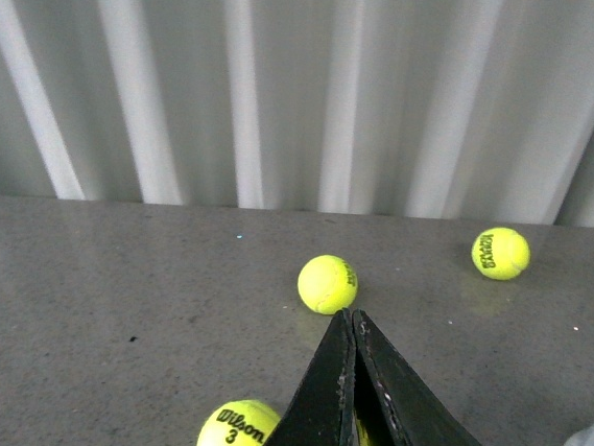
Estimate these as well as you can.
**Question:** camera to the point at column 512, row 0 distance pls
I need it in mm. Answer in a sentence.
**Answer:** In camera coordinates, the point at column 512, row 0 has a depth of 504 millimetres.

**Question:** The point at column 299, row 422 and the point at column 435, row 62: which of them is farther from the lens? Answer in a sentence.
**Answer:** In terms of distance to the camera, between the point at column 299, row 422 and the point at column 435, row 62 the larger belongs to the point at column 435, row 62.

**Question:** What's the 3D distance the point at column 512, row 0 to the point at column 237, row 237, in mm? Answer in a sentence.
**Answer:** The Euclidean distance from the point at column 512, row 0 to the point at column 237, row 237 measures 464 millimetres.

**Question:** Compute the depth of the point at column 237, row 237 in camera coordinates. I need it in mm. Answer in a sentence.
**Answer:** The range from the camera to the point at column 237, row 237 is 608 millimetres.

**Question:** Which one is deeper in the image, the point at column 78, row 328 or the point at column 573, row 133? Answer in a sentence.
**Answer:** In terms of distance to the camera, between the point at column 573, row 133 and the point at column 78, row 328 the larger belongs to the point at column 573, row 133.

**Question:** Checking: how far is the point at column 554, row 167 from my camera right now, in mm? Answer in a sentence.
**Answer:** From the lens, the point at column 554, row 167 is about 622 millimetres away.

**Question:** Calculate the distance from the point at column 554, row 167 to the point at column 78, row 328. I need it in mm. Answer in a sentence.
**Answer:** The distance of the point at column 554, row 167 from the point at column 78, row 328 is about 681 millimetres.

